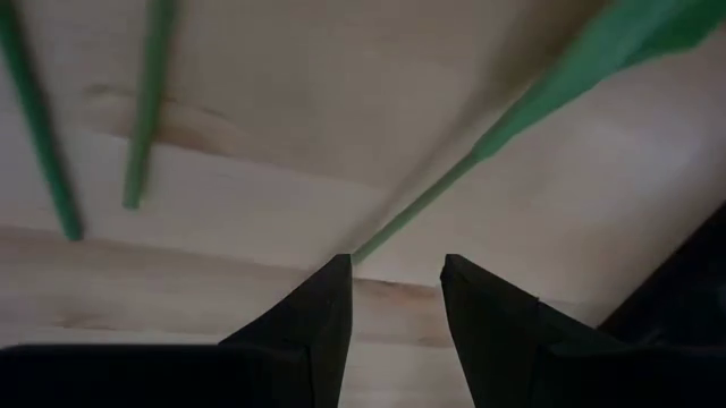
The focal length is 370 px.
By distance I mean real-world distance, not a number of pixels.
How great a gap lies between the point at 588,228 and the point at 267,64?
0.491 ft

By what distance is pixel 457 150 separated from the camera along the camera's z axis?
0.128 meters

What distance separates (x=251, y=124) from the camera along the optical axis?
110 millimetres

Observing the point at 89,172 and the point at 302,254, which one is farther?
the point at 302,254

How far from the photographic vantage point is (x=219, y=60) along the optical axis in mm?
98

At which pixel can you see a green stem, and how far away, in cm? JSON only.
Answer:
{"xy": [422, 204], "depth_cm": 14.0}

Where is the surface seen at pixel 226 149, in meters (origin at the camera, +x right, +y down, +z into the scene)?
(-0.043, -0.017, 0.114)

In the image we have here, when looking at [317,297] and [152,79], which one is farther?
[152,79]

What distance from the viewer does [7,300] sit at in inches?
5.33

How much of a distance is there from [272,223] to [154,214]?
3.9 cm

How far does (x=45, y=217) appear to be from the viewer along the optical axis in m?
0.118

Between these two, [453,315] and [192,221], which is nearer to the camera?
[453,315]

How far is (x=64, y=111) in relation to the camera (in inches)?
3.93

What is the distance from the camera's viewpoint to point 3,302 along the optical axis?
0.136 meters

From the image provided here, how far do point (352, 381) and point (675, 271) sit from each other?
18.3 cm

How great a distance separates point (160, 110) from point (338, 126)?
0.168 ft

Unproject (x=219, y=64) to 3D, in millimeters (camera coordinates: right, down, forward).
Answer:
(-40, -38, 99)

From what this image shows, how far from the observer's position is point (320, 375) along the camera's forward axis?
6.3 cm
